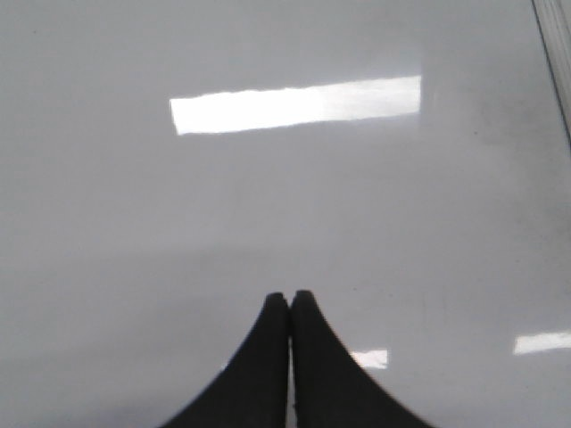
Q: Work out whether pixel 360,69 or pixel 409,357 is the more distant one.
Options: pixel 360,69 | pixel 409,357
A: pixel 360,69
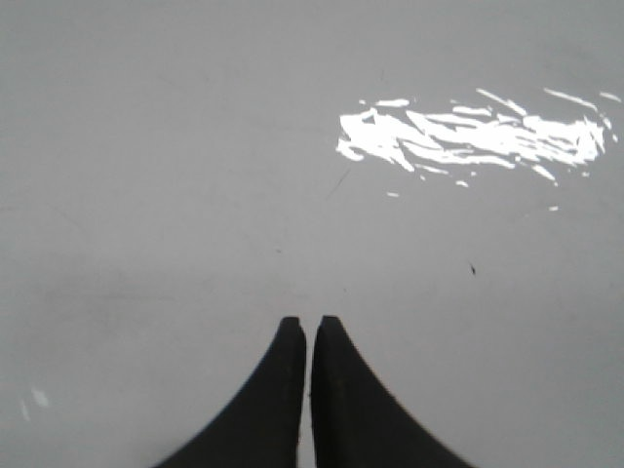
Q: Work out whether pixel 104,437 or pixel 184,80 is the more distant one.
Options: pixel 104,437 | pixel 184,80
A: pixel 184,80
